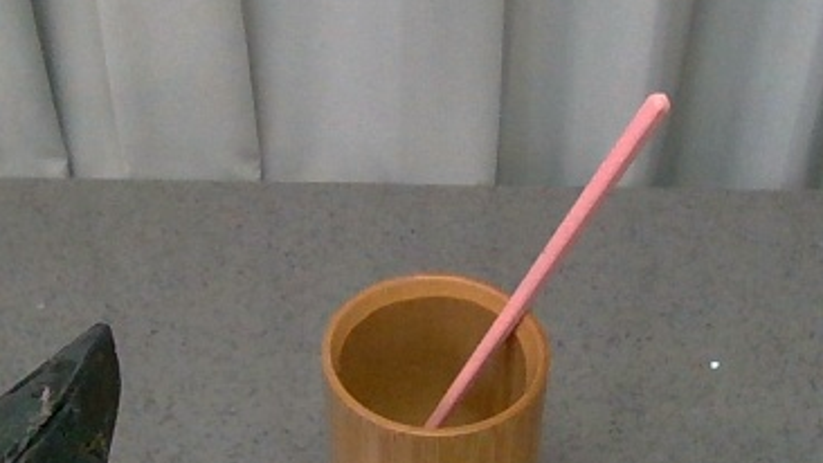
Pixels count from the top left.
[request] how far left or right do the fingers have to go to be in line with the pink chopstick @ (563, 239)
(a) left by 5.0 cm (b) right by 5.0 cm
[reply] (b)
[request] What's the approach-axis offset to the pink chopstick @ (563, 239) from the fingertips?
(a) 9.1 cm (b) 17.9 cm (c) 2.3 cm (d) 4.6 cm
[reply] (b)
